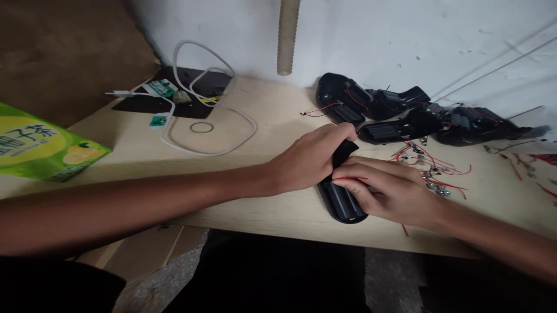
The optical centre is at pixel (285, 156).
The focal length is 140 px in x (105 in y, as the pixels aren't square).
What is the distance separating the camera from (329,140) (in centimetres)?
13.8

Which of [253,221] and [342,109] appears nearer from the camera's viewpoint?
[253,221]

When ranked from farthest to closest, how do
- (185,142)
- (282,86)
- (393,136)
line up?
(282,86) > (393,136) > (185,142)

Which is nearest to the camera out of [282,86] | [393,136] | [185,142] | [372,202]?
[372,202]

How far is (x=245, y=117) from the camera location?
0.254m

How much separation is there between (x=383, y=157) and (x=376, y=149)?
0.066 feet

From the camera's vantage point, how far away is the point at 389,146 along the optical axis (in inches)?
10.25

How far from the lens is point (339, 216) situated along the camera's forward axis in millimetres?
157

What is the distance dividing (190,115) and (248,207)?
22.9 centimetres

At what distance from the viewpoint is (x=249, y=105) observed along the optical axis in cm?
27.5

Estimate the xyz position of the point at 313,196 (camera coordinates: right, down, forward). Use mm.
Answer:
(37, 72, 184)

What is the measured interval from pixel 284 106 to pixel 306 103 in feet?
0.181

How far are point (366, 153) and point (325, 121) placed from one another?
0.112 m

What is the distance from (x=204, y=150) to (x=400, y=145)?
34.8 centimetres

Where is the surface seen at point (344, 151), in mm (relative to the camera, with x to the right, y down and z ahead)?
(77, -8, 180)

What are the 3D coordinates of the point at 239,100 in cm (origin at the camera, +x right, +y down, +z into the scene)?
(-9.6, -15.1, 27.9)

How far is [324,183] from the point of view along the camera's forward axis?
170 millimetres

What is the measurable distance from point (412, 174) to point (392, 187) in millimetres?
26

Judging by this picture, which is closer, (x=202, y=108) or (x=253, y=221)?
(x=253, y=221)

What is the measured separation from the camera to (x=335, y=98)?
0.296 m

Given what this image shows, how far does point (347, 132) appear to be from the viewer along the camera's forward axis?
0.143 m

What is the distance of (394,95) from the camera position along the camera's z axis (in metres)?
0.306
